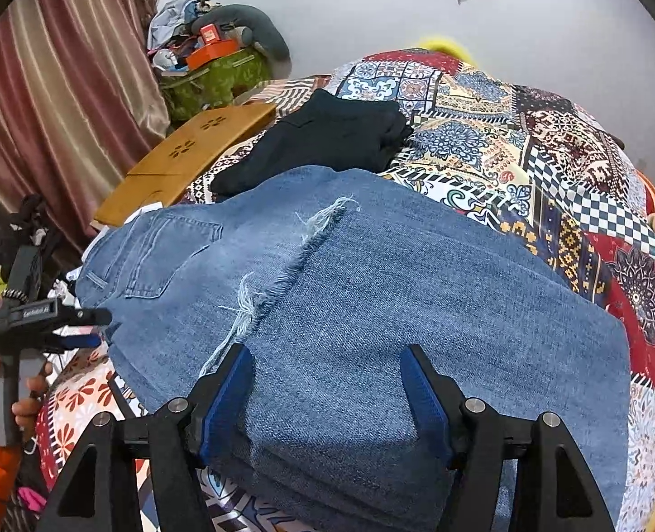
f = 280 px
Comparing the frayed hem @ (288, 262) with the wooden board @ (197, 154), the nearer to the camera is the frayed hem.
The patchwork quilt @ (537, 163) lies at roughly 275 millimeters from the camera.
Weighing the black garment @ (328, 135) against point (98, 386) for camera distance, the nearer is point (98, 386).
The distance from the camera to point (177, 325) is 148 millimeters.
From where the picture was taken, point (451, 69) is about 499 millimeters away.
